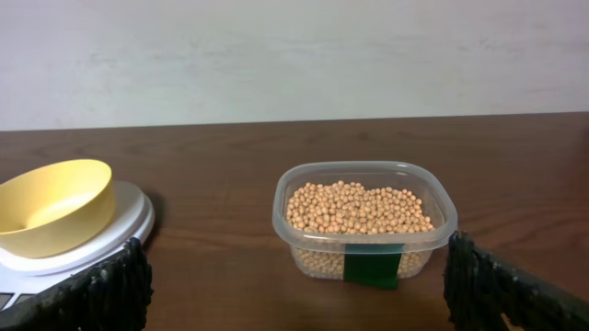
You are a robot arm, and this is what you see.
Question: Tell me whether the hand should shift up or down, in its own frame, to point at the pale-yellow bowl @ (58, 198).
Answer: Down.

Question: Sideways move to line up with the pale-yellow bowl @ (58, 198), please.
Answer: 26.6cm left.

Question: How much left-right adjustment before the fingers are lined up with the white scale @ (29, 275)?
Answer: 24.2cm left.

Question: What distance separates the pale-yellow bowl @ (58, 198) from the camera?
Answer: 33.5cm.

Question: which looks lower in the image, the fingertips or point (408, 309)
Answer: Point (408, 309).

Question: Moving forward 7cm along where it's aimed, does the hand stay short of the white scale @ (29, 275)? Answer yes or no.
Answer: Yes.

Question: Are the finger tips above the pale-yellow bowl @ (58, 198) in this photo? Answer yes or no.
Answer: No.

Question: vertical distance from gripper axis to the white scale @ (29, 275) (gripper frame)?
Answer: 13.5cm down.

